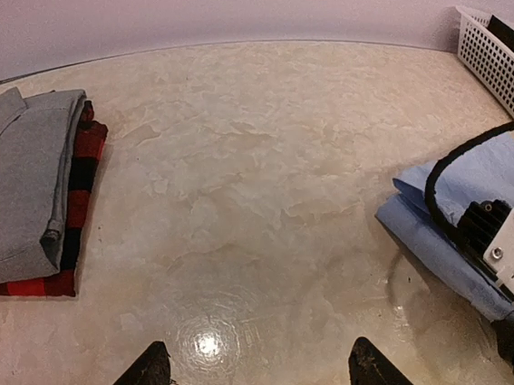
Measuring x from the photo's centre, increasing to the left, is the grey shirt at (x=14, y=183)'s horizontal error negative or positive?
positive

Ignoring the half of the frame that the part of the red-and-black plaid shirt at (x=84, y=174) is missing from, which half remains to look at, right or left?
left

